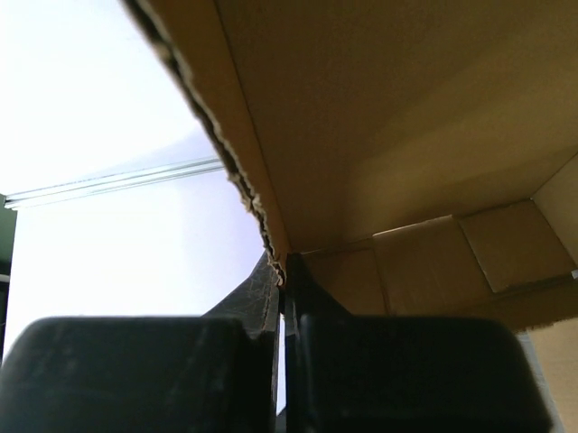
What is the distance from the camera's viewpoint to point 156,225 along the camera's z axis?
2.850ft

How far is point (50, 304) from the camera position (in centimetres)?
84.7

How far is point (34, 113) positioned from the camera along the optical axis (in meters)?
0.633

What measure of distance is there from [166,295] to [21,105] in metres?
0.469

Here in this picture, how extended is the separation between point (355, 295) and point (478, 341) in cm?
17.5

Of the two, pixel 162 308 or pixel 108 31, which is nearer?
pixel 108 31

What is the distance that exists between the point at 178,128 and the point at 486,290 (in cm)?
68.7

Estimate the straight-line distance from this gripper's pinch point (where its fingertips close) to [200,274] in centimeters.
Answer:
71.4

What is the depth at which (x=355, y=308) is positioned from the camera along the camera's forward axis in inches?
7.97

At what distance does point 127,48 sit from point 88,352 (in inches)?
23.87

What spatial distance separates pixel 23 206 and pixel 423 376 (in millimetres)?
1143

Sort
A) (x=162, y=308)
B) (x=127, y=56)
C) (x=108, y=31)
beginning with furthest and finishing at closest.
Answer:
1. (x=162, y=308)
2. (x=127, y=56)
3. (x=108, y=31)

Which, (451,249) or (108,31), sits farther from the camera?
(108,31)

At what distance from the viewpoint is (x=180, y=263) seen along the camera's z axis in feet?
2.742

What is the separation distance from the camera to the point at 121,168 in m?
0.862

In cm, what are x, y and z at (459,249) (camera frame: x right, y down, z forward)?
(9.5, 1.9, 19.9)

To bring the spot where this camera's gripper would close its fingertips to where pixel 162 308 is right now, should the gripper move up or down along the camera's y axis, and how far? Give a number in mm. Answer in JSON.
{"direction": "down", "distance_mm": 194}

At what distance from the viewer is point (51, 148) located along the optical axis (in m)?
0.742

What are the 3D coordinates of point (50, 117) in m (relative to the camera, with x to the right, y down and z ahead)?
(-0.446, -0.183, 0.649)

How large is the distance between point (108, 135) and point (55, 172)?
22.5 centimetres

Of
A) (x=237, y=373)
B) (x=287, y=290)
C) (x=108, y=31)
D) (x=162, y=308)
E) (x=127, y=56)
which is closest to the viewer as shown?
(x=237, y=373)

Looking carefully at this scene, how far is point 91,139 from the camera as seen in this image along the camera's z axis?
2.401 feet

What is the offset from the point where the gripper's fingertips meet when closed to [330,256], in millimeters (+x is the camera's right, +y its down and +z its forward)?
(26, 6, 56)

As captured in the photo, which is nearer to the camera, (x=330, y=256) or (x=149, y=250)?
(x=330, y=256)

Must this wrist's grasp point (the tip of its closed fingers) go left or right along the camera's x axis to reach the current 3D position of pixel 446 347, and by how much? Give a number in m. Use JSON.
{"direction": "right", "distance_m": 0.017}

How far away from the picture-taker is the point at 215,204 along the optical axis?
0.866 metres

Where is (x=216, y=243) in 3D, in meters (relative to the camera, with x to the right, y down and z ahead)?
(-0.176, 0.064, 0.839)
